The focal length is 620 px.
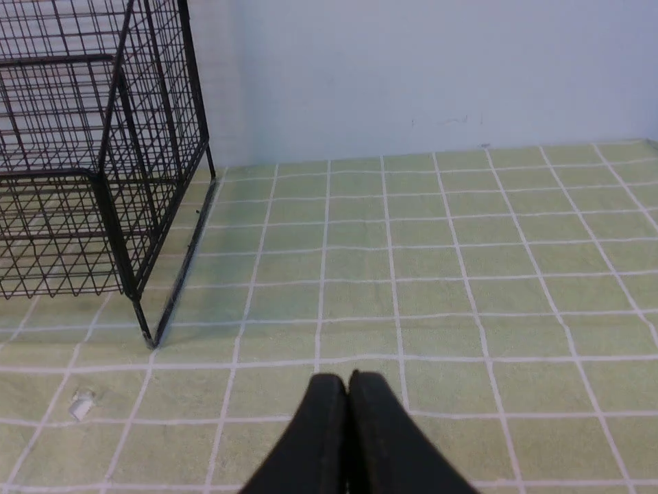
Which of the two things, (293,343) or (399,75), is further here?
(399,75)

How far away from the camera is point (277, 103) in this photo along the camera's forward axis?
55.2cm

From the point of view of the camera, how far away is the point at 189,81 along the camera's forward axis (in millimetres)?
512

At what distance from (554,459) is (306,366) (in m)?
0.136

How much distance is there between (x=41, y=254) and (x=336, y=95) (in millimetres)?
273

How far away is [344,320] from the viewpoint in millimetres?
384

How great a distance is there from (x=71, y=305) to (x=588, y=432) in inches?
12.64

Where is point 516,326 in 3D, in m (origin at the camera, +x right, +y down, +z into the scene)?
(0.111, 0.047, 0.369)

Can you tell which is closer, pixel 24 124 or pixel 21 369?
pixel 21 369

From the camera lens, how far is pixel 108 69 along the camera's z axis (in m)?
0.521

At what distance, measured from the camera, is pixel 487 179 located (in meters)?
0.526

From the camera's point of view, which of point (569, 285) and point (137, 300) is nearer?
point (137, 300)

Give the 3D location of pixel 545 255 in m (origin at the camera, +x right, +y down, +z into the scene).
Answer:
(0.148, 0.006, 0.428)

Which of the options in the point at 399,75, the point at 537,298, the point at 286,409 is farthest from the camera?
the point at 399,75

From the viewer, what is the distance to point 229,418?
0.323 metres

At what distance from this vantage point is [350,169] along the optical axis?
1.845 feet

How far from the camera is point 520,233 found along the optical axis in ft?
1.490

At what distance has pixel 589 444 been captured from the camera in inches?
11.65

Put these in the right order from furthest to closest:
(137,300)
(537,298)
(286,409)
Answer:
(537,298), (137,300), (286,409)

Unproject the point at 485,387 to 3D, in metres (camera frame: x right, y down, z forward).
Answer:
(0.083, 0.075, 0.330)

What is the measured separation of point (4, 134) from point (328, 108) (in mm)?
286

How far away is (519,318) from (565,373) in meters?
0.048

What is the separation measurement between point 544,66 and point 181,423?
41.4 cm
